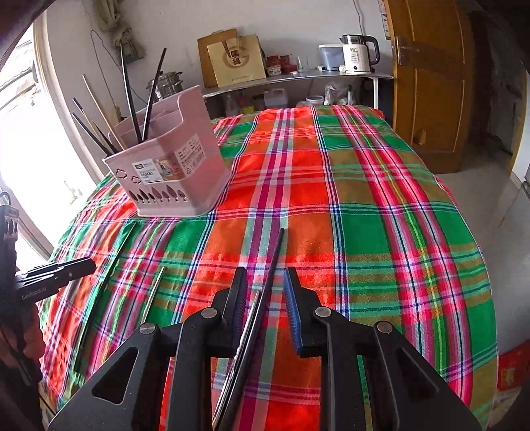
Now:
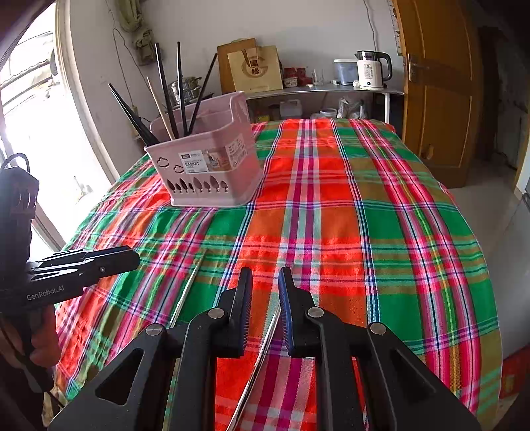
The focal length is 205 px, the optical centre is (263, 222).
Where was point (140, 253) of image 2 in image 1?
[107, 271]
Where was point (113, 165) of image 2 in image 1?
[98, 167]
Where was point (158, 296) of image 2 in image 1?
[121, 319]
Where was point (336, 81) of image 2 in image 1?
[322, 67]
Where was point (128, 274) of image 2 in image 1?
[97, 293]
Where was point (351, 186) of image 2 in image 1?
[327, 185]
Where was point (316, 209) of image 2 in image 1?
[283, 218]
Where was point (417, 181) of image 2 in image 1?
[409, 176]
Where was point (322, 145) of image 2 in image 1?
[300, 137]
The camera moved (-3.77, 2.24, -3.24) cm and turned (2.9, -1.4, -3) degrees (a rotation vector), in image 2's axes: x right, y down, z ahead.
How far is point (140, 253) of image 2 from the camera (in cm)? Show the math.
Match in image 1: (107, 271)
Lens distortion: too large to triangulate
Depth by eye ~ 24.5 cm
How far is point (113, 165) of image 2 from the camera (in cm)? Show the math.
Match in image 1: (98, 167)
Lens distortion: too large to triangulate
Depth by eye ~ 111.1 cm
